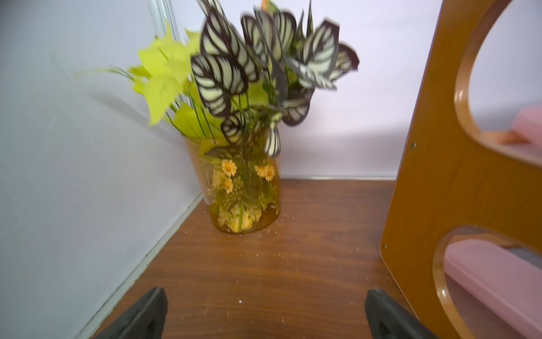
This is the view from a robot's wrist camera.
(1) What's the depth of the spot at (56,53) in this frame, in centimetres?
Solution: around 23.2 cm
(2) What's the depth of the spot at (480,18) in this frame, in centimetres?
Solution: around 12.3 cm
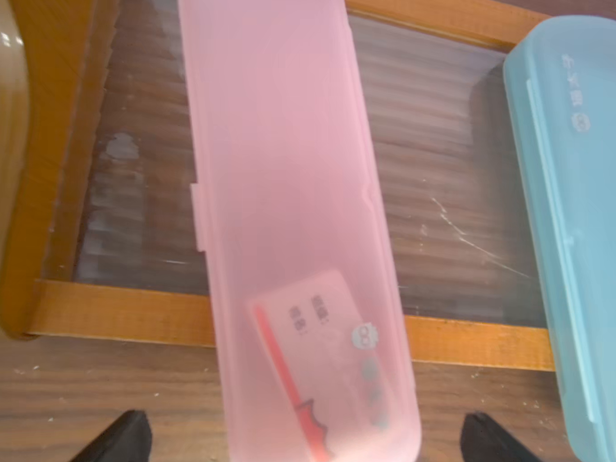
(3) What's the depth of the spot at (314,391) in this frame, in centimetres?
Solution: around 11.3 cm
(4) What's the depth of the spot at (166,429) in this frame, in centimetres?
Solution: around 14.0 cm
